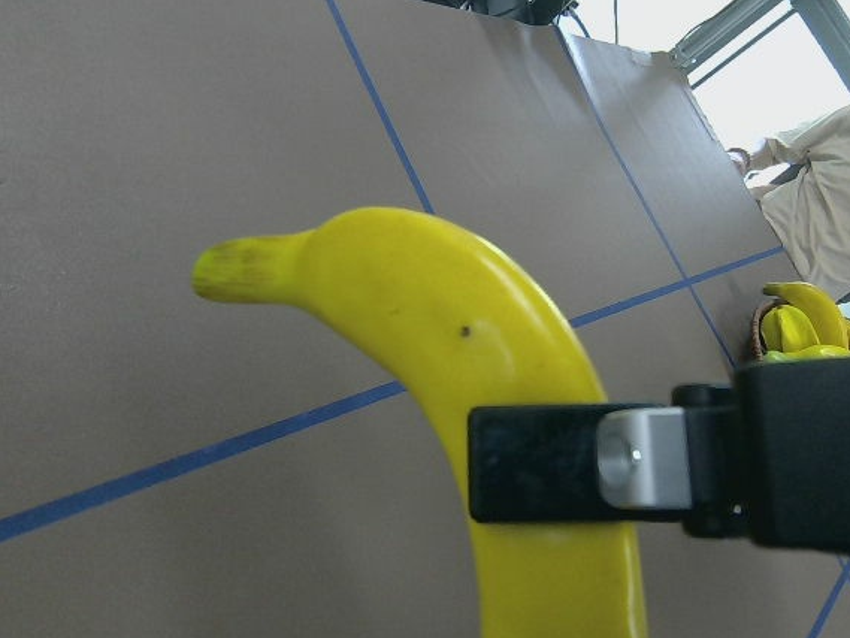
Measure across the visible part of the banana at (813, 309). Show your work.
True span ≈ 10.9 cm
Edge pixels: (783, 282), (848, 340)
Apparent span = √((848 - 783)² + (340 - 282)²) = 87 px
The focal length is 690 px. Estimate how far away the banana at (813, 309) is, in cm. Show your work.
Distance from the camera = focal length · true span / apparent span = 690 · 10.9 / 87 = 86.4 cm
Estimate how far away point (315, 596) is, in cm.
40.4
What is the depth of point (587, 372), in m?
0.146
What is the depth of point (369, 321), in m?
0.158
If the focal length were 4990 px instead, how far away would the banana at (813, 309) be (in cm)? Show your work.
Distance from the camera = focal length · true span / apparent span = 4990 · 10.9 / 87 = 625.2 cm
